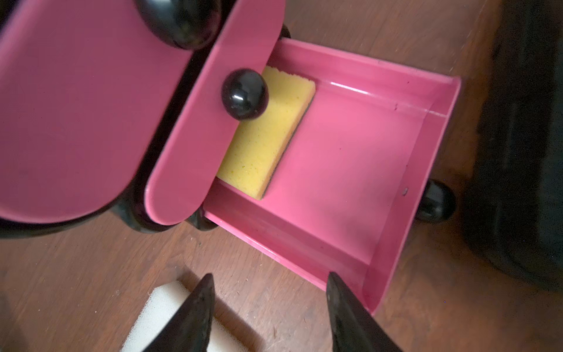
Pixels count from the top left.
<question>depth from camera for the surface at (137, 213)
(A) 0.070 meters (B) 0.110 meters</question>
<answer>B</answer>
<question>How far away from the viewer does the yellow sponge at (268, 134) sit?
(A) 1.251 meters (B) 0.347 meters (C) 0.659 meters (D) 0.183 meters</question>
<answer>D</answer>
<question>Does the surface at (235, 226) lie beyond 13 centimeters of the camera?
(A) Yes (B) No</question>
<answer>A</answer>
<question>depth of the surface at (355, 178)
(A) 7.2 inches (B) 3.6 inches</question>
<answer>A</answer>
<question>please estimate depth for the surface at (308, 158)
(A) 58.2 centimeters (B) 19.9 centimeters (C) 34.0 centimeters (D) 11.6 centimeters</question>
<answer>B</answer>
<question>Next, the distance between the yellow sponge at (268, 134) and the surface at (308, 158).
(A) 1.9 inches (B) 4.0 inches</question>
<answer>A</answer>
